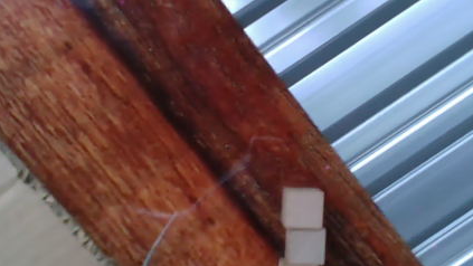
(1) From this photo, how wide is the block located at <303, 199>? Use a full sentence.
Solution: The block located at <303, 199> is roughly 0.022 m across.
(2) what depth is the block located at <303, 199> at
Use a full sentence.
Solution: The z-distance from the camera to the block located at <303, 199> is 0.263 m.
